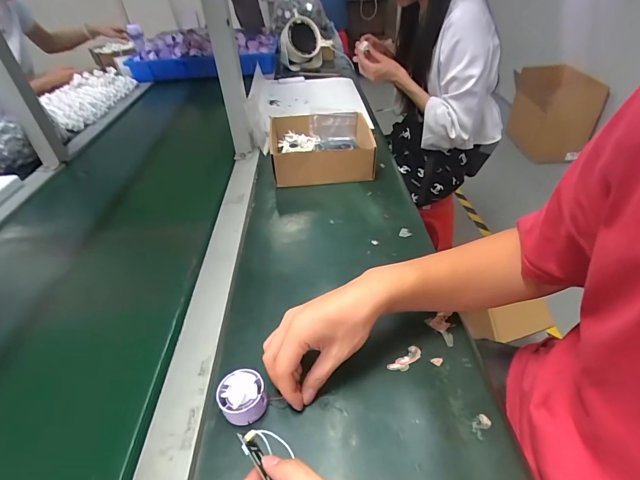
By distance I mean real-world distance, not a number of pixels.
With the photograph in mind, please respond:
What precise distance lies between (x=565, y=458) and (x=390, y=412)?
17.2 centimetres

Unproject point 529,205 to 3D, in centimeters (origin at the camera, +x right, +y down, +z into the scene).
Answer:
(119.2, -19.7, 202.1)

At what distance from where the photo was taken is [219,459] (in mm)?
325

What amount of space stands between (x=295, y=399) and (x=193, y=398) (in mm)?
110

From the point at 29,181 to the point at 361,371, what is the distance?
0.781m

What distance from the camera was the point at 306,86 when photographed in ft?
4.065

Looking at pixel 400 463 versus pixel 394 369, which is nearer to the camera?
pixel 400 463

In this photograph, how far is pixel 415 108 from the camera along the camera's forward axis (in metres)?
1.072

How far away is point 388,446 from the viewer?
0.326m

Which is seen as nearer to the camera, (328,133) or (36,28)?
(328,133)

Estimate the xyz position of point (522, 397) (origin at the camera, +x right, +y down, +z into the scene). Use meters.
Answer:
(0.247, 0.191, 0.422)

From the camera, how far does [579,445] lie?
1.078 ft

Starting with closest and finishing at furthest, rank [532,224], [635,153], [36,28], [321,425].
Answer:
[635,153] < [321,425] < [532,224] < [36,28]

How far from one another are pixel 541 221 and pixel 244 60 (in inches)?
41.50

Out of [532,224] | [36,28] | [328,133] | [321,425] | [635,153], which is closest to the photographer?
[635,153]

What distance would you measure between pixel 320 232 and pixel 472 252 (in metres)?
0.264

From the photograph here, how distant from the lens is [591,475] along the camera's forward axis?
0.986 feet

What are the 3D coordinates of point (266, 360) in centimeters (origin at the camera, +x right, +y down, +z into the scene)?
(-5.5, 12.3, 36.6)

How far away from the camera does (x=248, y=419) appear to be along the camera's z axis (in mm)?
352

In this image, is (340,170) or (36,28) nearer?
(340,170)

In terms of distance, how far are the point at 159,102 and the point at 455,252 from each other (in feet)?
3.710

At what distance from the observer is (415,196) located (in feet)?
3.716

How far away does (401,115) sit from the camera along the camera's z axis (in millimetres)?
1236
